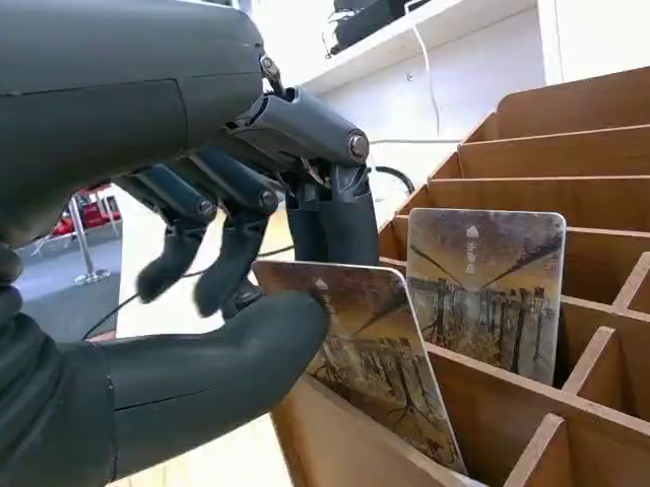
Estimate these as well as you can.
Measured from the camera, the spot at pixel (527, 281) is 10.4 cm away.
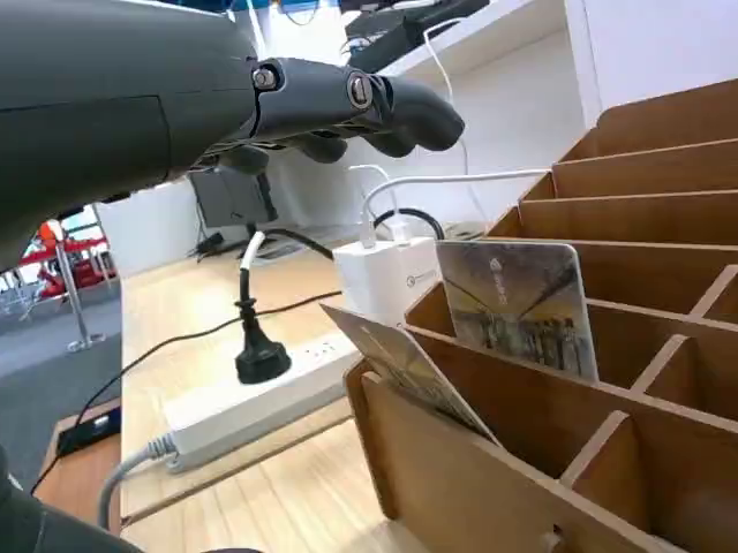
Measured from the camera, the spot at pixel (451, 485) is 14.5 cm away.
